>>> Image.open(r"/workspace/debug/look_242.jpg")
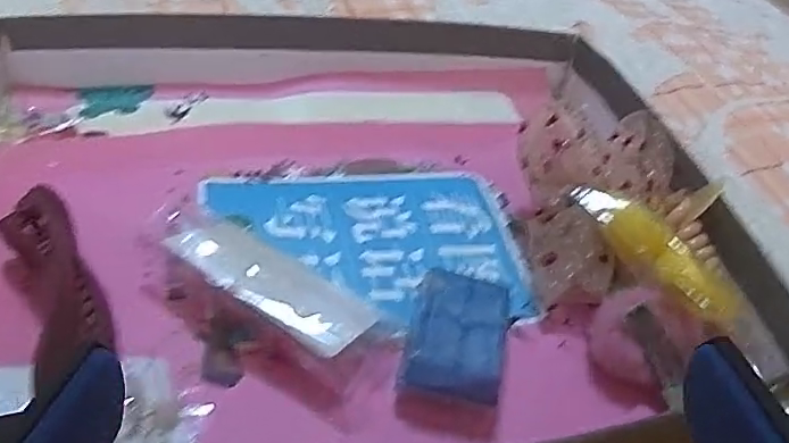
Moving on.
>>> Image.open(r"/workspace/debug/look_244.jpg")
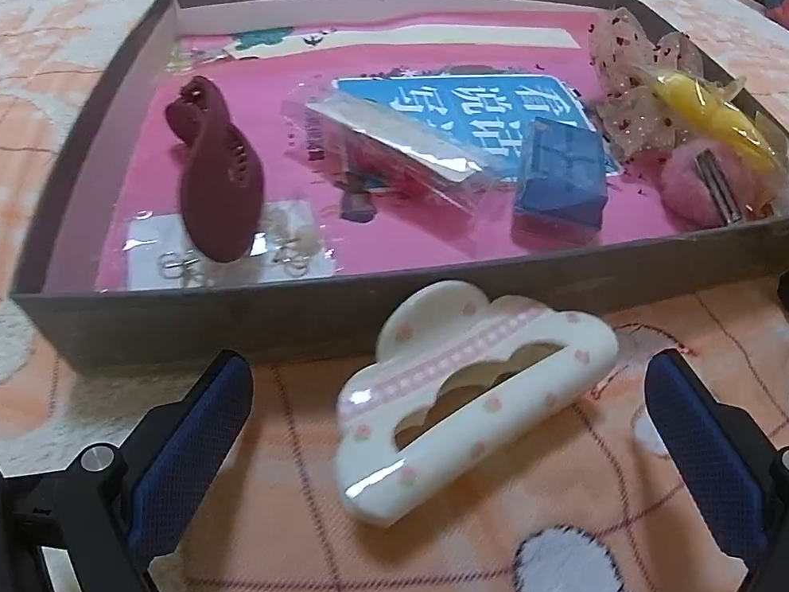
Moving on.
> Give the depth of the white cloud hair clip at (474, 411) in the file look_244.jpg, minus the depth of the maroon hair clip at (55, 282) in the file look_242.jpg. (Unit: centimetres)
-9.2
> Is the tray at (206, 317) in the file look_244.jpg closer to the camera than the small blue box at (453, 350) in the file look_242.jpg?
yes
